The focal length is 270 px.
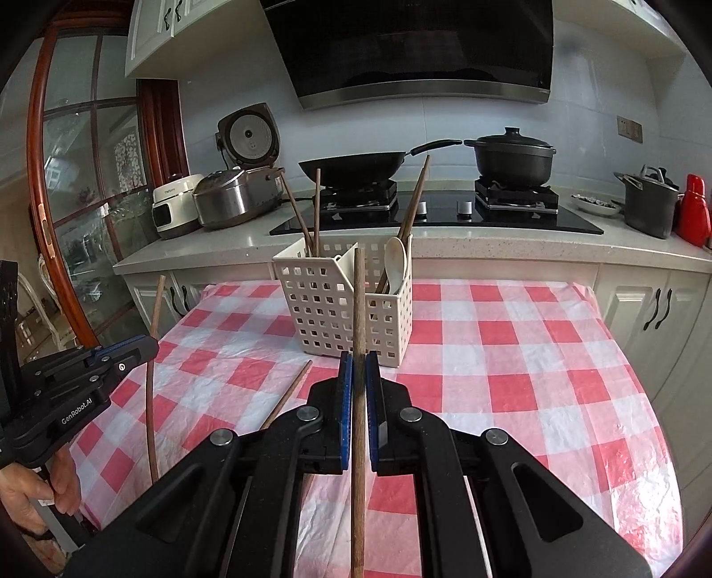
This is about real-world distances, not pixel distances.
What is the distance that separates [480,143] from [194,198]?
35.08 inches

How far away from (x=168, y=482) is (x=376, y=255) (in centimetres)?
32.9

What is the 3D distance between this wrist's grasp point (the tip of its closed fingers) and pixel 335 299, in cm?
18.6

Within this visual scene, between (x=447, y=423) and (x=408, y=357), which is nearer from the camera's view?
(x=447, y=423)

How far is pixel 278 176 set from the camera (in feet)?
3.056

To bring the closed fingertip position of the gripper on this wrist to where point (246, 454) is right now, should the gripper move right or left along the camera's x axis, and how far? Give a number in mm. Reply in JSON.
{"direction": "left", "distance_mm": 34}

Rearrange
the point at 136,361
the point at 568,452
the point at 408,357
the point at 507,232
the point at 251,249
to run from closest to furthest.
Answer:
1. the point at 136,361
2. the point at 568,452
3. the point at 408,357
4. the point at 507,232
5. the point at 251,249

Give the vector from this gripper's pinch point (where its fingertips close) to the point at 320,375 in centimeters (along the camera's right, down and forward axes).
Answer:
(-5.0, 6.8, 21.3)

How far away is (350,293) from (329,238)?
10.6 centimetres

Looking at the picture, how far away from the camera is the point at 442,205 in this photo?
2.230 feet

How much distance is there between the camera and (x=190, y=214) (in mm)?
894

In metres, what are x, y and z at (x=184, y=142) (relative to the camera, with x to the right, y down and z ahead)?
(-0.914, -0.797, 1.067)

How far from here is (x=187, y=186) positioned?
864mm

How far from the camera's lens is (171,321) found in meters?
0.827

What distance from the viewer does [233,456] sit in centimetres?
6.1

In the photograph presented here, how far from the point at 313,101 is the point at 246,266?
2.205 ft

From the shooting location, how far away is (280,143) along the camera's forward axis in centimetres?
100.8

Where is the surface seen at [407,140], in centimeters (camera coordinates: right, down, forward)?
(18.6, -57.5, 90.6)

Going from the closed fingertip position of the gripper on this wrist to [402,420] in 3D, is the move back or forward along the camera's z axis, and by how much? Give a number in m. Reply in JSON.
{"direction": "back", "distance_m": 0.052}

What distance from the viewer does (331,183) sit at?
2.339ft

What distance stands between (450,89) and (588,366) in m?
0.899

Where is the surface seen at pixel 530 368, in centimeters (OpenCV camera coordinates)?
(22.0, 9.5, 29.1)

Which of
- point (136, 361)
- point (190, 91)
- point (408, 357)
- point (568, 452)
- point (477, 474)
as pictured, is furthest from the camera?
point (190, 91)

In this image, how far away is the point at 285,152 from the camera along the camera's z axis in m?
1.024

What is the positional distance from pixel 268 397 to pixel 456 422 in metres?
0.222

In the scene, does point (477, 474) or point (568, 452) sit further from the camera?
point (568, 452)

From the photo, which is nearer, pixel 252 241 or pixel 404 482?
pixel 404 482
